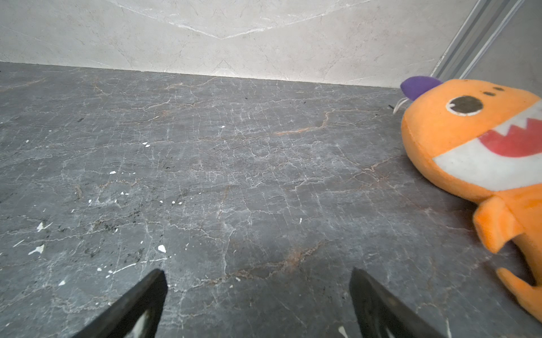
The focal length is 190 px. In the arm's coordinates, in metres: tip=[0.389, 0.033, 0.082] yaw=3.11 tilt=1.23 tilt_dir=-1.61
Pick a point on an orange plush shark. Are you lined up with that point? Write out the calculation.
Orange plush shark: at (475, 146)
Spot straight below the gripper: (259, 307)
Gap right in the picture ≈ 0.178 m
Gap up in the picture ≈ 0.095 m
Picture right, in the arm's axes = (cos(yaw), sin(yaw)) = (cos(3.11), sin(3.11)) = (-1.000, 0.032)
Picture up, in the arm's axes = (-sin(yaw), cos(yaw)) = (-0.032, -1.000)
Move = gap right · picture right + gap up · picture up = 0.178 · (-1.000, 0.032) + 0.095 · (-0.032, -1.000) = (-0.181, -0.089) m
Goal = tip + move = (0.389, 0.033) + (-0.181, -0.089) = (0.208, -0.056) m
Length of the move = √((-0.181)² + (-0.089)²) = 0.202 m
Lined up (within 0.02 m)? 0.202 ≥ 0.02, so no
